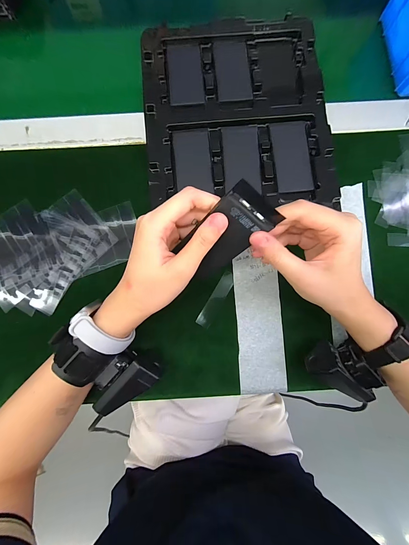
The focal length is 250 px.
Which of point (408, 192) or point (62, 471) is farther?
point (62, 471)

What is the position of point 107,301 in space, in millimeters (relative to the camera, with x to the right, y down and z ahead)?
(-87, 26, 227)

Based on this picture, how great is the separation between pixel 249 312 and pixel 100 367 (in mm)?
164

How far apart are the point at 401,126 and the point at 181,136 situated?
0.908ft

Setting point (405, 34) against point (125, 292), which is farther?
point (405, 34)

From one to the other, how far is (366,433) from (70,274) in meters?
0.773

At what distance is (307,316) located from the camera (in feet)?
0.956

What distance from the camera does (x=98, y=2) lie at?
39.4cm

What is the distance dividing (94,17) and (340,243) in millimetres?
528

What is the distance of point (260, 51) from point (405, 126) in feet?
0.682

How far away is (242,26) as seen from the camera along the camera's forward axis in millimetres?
336

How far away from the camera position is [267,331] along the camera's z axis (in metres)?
0.289

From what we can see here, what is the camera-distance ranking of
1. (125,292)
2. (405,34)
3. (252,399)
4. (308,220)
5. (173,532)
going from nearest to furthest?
1. (308,220)
2. (125,292)
3. (173,532)
4. (405,34)
5. (252,399)

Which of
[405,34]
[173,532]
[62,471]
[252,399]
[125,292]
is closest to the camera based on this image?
[125,292]

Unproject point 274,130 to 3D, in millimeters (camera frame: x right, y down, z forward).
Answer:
(85, -174, 313)

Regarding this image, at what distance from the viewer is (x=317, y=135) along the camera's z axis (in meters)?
0.306

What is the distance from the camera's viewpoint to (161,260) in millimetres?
204

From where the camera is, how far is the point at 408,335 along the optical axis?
0.740 ft

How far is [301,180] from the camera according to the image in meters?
0.303

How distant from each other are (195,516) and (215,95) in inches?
19.71

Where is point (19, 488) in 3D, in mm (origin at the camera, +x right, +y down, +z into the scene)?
(-170, 198, 233)

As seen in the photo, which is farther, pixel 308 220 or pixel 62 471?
pixel 62 471

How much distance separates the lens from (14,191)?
31.3 centimetres
